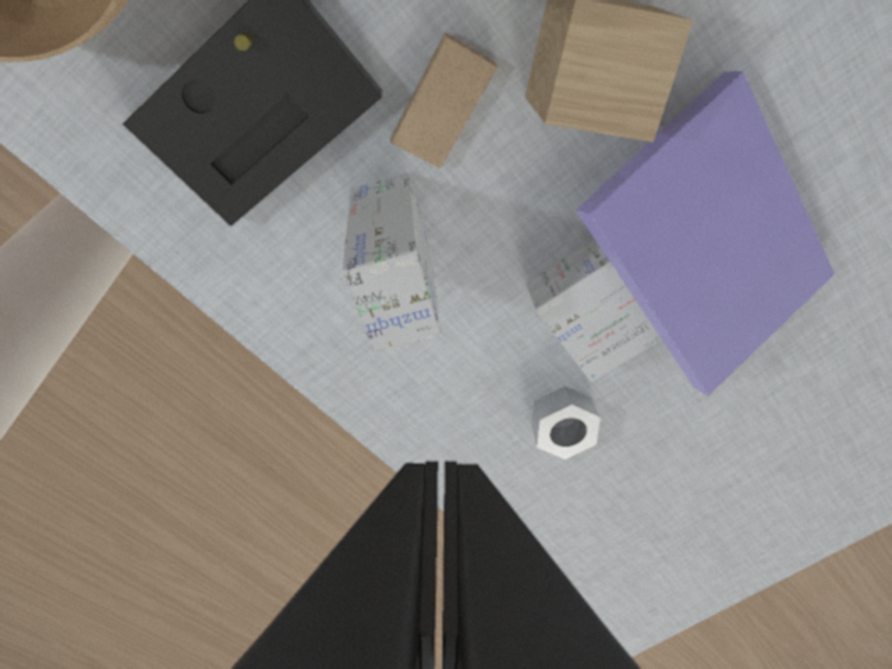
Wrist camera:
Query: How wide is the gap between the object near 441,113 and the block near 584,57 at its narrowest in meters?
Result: 0.018
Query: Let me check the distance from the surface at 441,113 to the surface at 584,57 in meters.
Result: 0.078
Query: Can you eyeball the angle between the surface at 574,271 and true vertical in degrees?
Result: 0
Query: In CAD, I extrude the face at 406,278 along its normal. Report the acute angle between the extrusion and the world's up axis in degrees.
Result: 0
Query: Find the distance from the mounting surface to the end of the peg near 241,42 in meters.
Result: 0.008
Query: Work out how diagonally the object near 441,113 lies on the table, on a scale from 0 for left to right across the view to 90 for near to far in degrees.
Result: 61
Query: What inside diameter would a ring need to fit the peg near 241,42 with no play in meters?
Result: 0.006
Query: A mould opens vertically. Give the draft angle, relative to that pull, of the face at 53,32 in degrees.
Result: 18
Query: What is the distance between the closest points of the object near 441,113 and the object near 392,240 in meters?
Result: 0.012
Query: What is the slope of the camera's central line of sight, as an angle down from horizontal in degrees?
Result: 58
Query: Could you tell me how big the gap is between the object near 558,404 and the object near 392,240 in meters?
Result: 0.132
